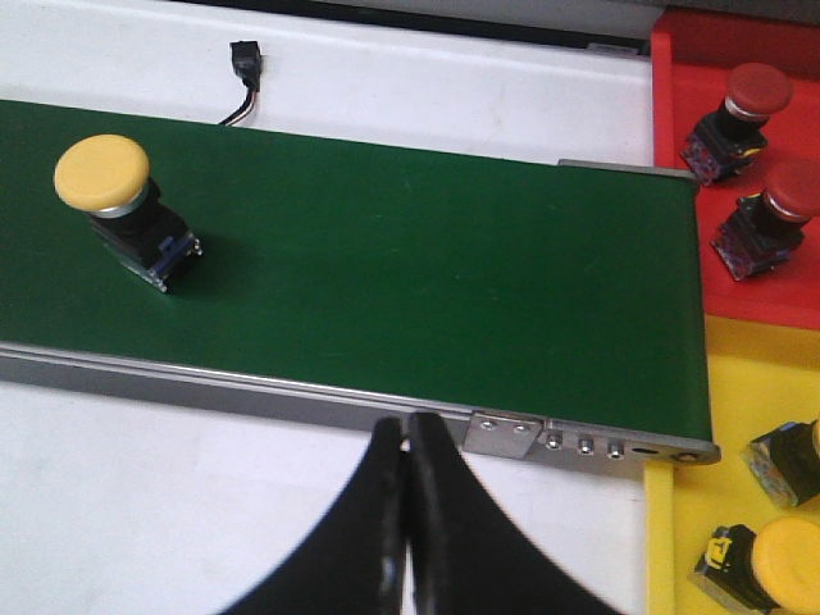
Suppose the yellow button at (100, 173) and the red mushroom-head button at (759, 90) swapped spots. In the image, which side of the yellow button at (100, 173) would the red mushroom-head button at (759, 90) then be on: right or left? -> Left
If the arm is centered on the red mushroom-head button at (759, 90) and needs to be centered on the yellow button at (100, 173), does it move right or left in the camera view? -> Left
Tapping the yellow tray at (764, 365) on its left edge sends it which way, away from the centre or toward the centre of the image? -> Away from the centre
